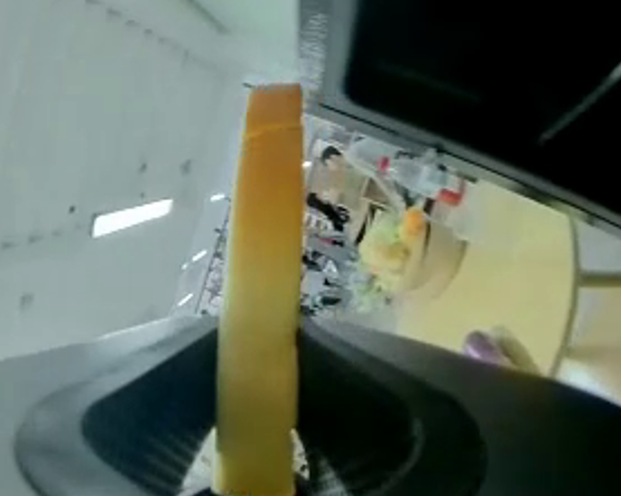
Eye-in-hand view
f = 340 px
please estimate depth for the point at 48,180
A rough figure will do.
=> ~200cm
Can you tell if the point at 63,180 is closer to the camera than the point at 415,315?
=> no
How far does the point at 193,46 lie from the point of view of this shot? A rough figure will do.
=> ~275cm
Between the point at 48,180 and the point at 415,315, what's the distance? A rough figure will do.
=> ~251cm
quick check: the point at 108,281 or the point at 86,124 closer to cam?
=> the point at 86,124
